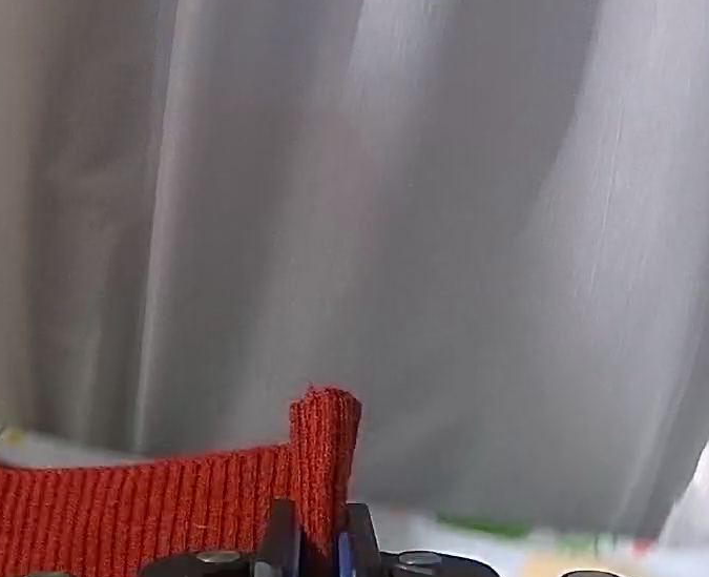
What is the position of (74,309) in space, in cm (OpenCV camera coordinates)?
(-17.4, 1.2, 46.7)

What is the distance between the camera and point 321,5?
14.72 inches

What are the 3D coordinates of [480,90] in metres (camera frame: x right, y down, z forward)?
(0.064, -0.099, 0.382)

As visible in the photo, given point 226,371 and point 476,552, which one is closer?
point 476,552

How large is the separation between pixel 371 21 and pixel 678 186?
0.580ft

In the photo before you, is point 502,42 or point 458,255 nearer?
point 502,42

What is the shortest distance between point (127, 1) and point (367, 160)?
157 millimetres

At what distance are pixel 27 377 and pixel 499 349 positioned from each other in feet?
0.979

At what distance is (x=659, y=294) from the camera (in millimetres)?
404

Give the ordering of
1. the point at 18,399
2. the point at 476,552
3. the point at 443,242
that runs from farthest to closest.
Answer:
the point at 18,399 > the point at 443,242 > the point at 476,552

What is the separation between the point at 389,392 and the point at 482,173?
5.56 inches

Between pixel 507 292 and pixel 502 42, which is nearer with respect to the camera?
pixel 502 42

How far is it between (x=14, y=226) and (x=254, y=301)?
15.1cm

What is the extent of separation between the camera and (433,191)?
1.333 feet

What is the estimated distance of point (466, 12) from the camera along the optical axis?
1.202 ft

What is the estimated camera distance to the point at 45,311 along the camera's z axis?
0.469 meters

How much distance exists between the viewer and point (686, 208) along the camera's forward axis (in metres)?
0.382

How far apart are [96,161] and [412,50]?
0.622ft

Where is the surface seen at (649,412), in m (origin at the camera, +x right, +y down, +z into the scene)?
(0.173, 0.070, 0.431)

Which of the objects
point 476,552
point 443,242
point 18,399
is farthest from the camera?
point 18,399

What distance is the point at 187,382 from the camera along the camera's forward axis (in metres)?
0.474

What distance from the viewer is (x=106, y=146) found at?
427 mm

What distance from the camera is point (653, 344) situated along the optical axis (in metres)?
0.415
